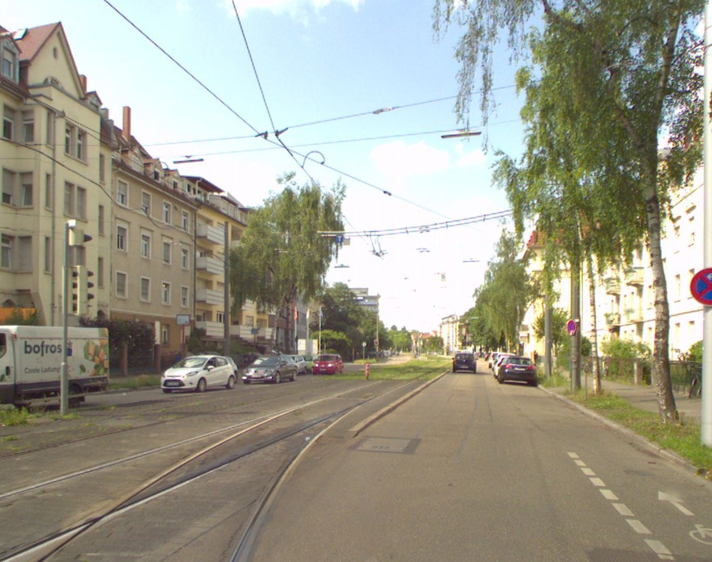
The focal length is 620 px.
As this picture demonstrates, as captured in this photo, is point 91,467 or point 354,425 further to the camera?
point 354,425

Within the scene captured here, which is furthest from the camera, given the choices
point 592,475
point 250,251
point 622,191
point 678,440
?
point 250,251

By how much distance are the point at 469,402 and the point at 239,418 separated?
803cm

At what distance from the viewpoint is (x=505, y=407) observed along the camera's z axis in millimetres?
17478

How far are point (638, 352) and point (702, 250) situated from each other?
12322 mm

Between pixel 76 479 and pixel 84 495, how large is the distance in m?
0.87

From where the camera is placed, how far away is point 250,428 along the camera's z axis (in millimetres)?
11586

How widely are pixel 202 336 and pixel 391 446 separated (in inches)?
1798

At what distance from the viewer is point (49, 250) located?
3280 cm

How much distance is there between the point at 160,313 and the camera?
1865 inches

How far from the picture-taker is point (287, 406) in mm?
16527

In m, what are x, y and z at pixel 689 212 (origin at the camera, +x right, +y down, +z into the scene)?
(20.86, -4.06, 42.00)

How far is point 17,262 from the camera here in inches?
1269

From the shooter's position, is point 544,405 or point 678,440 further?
point 544,405

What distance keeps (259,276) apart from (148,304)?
929cm

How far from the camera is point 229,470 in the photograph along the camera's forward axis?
742cm

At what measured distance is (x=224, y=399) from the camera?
18530mm

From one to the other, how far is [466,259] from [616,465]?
4000 cm

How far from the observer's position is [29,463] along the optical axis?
757 cm

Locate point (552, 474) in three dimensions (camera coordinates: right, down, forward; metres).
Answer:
(2.50, 2.49, 8.05)

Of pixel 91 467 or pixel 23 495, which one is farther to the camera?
pixel 91 467

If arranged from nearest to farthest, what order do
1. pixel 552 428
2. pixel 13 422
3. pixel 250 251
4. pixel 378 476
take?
pixel 378 476
pixel 13 422
pixel 552 428
pixel 250 251

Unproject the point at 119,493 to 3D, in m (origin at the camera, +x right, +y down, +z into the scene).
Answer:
(-2.52, 2.22, 6.18)
